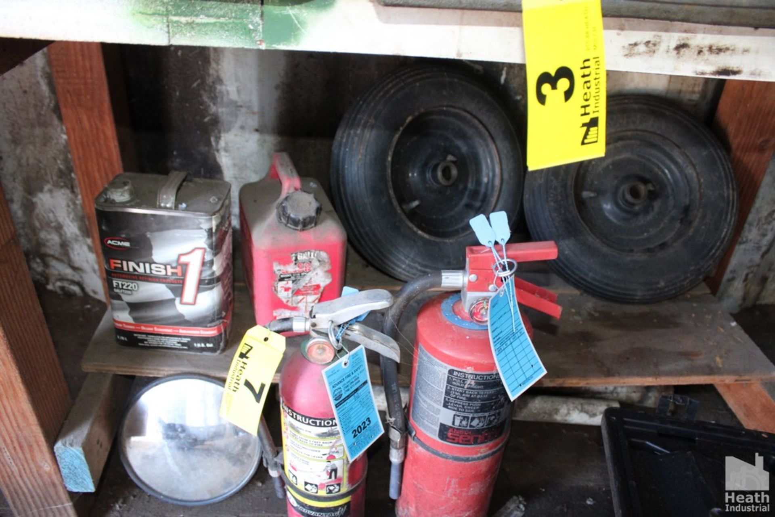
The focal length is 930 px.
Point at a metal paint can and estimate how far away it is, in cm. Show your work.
Position in the image: (168, 260)
Opposite edges: (154, 174), (182, 350)
Size in the image = sqrt((182 - 154)^2 + (350 - 174)^2) = 178 px
Actual size ≈ 23.6 cm
Depth = focal length * actual size / size in the image = 930 * 23.6 / 178 = 123.3 cm
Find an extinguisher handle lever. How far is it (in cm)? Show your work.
Position in the image: (348, 308)
Opposite edges: (310, 320), (392, 294)
Size in the image = sqrt((392 - 310)^2 + (320 - 294)^2) = 86 px
Actual size ≈ 9.9 cm
Depth = focal length * actual size / size in the image = 930 * 9.9 / 86 = 107.1 cm
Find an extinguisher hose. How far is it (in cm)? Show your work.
Position in the image: (394, 367)
Opposite edges: (390, 497), (420, 277)
Size in the image = sqrt((420 - 390)^2 + (497 - 277)^2) = 222 px
Actual size ≈ 29.1 cm
Depth = focal length * actual size / size in the image = 930 * 29.1 / 222 = 121.9 cm
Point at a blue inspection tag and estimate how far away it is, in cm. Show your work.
Position in the image: (512, 344)
Opposite edges: (498, 290), (523, 390)
Size in the image = sqrt((523 - 498)^2 + (390 - 290)^2) = 103 px
Actual size ≈ 12.2 cm
Depth = focal length * actual size / size in the image = 930 * 12.2 / 103 = 110.2 cm
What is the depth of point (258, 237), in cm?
124.2
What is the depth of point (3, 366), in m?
1.124
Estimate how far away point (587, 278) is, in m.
1.449
